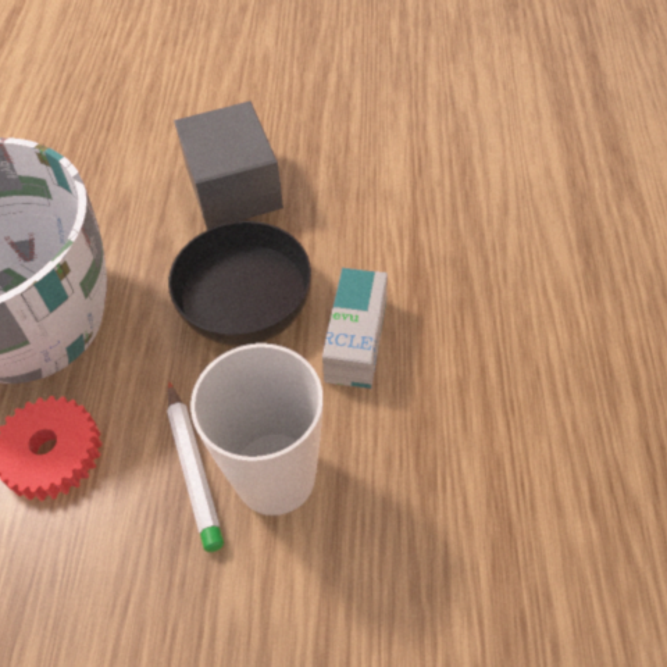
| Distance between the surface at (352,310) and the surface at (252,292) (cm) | 6 |
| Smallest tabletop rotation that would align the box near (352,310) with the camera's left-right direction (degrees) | 80 |
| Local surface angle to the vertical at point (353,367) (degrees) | 2 |
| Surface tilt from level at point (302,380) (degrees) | 86 |
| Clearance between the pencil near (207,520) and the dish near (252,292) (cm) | 3 |
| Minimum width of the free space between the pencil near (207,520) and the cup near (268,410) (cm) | 1 |
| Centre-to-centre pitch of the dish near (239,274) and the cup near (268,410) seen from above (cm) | 10 |
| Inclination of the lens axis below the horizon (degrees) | 56 |
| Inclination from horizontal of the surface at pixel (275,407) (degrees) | 84 |
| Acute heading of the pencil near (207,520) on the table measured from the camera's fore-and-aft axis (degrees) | 17 |
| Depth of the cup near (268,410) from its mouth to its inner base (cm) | 6 |
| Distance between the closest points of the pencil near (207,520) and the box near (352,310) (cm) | 7 |
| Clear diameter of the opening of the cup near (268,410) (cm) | 5 |
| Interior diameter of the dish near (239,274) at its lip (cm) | 7 |
